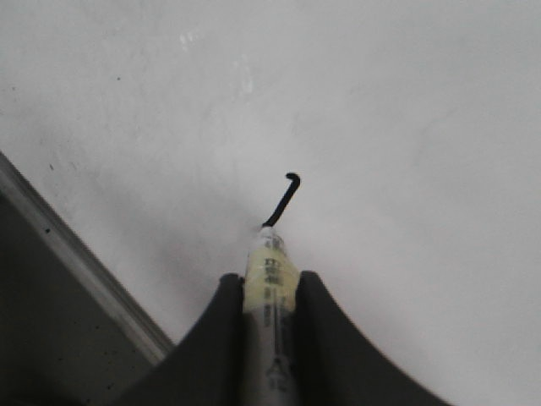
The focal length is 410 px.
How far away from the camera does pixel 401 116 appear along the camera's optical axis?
0.170 m

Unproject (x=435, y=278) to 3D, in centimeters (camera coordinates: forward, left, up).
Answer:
(16.9, -6.6, -3.4)

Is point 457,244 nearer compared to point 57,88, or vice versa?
point 457,244

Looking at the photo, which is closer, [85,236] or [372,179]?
[372,179]

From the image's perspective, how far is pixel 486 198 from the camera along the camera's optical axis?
0.160 m

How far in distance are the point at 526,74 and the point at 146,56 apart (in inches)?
6.89

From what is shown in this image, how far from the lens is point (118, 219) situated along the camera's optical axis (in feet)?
0.773

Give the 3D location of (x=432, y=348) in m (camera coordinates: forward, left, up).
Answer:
(0.172, -0.065, -0.064)

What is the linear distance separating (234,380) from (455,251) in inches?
4.61

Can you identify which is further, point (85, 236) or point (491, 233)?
point (85, 236)

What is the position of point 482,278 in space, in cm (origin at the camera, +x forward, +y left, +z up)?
(16.3, -8.1, -3.3)

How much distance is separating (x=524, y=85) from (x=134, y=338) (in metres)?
0.222

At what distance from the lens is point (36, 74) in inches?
9.97

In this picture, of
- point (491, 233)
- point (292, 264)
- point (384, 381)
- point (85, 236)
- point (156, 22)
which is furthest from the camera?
point (85, 236)

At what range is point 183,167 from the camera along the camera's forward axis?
0.215 m

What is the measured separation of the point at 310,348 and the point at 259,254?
7.2cm

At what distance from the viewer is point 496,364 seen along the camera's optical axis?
0.163 meters

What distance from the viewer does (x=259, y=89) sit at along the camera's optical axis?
19.5 centimetres

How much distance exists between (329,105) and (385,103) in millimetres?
24

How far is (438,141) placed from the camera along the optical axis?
16.5 centimetres

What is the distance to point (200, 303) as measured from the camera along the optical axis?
21.8cm

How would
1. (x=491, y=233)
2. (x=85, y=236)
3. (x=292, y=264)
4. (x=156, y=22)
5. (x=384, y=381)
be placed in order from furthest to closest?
1. (x=85, y=236)
2. (x=156, y=22)
3. (x=292, y=264)
4. (x=491, y=233)
5. (x=384, y=381)
